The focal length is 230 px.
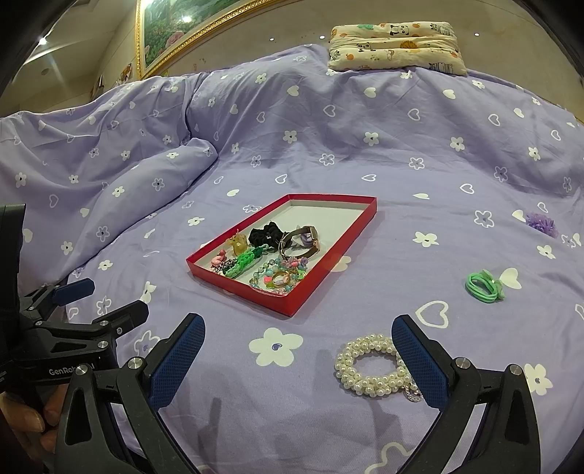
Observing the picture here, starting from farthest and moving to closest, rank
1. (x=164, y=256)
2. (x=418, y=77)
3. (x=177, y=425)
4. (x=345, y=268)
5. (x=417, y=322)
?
1. (x=418, y=77)
2. (x=164, y=256)
3. (x=345, y=268)
4. (x=417, y=322)
5. (x=177, y=425)

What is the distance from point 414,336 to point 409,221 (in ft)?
1.026

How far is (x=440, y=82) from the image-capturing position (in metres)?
0.401

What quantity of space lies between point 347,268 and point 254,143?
59.0 cm

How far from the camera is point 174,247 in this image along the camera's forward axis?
409 millimetres

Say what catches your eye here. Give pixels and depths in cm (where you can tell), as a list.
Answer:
- pearl bracelet (369,364)
- purple scrunchie (541,224)
- red tray (299,297): 22.7 cm
- folded patterned pillow (395,45)
- green hair tie (483,286)

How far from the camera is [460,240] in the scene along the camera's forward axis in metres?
0.275

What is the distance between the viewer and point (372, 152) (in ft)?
1.772

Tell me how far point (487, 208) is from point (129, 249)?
31.87 inches

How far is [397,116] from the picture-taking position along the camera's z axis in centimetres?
49.8

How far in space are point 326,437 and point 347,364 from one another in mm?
59

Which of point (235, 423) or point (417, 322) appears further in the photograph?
point (417, 322)

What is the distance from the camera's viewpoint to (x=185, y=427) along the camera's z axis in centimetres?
11.5

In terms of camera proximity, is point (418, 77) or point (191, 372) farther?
point (418, 77)

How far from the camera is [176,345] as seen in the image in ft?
0.256

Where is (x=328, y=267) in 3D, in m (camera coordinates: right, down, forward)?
(0.038, 0.021, 0.271)

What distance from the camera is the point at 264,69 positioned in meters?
0.582

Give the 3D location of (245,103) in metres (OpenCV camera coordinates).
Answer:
(-0.175, -0.506, 0.641)
